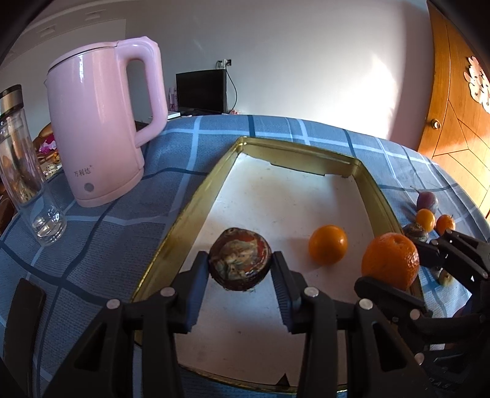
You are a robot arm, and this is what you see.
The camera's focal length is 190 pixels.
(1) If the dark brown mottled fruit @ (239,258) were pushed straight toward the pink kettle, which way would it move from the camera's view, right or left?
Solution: Left.
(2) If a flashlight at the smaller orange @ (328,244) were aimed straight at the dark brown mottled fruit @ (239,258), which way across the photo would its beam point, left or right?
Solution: Left.
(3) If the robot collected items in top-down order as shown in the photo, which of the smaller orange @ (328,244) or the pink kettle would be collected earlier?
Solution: The pink kettle.
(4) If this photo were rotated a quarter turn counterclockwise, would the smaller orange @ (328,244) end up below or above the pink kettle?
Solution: Above.
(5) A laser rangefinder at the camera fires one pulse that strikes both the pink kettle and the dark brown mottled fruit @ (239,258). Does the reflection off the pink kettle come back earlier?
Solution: No.
